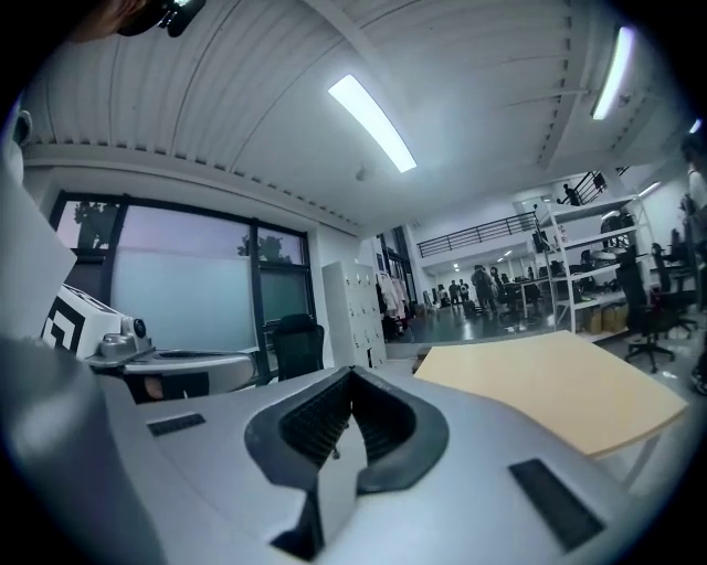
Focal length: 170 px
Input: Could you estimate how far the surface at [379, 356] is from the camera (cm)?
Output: Around 258 centimeters
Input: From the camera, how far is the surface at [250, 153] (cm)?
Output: Around 129 centimeters
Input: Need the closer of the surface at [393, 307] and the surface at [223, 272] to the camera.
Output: The surface at [223, 272]
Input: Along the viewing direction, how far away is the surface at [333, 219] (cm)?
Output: Around 283 centimeters
